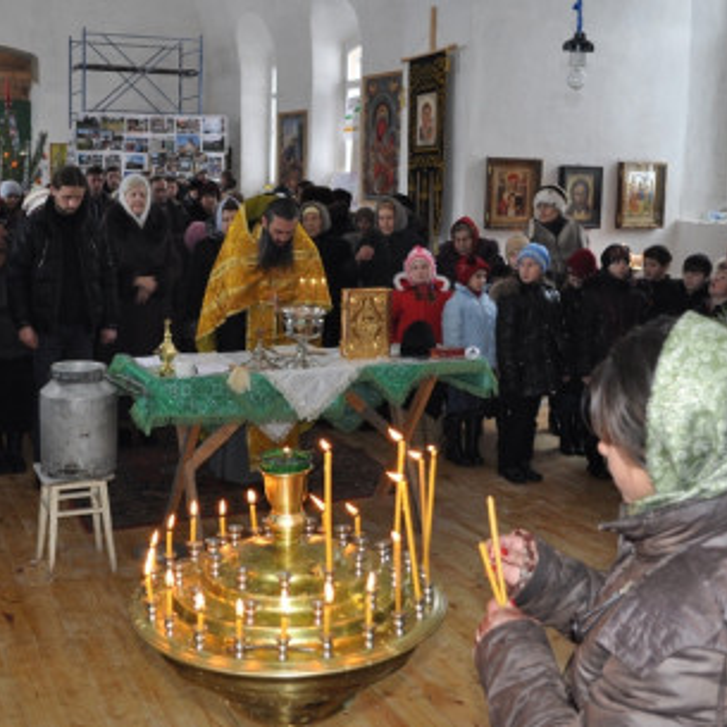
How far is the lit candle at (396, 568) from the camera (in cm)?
219.7
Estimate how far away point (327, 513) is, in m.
2.107
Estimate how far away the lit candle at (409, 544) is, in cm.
218.2
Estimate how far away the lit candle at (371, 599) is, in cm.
209.6
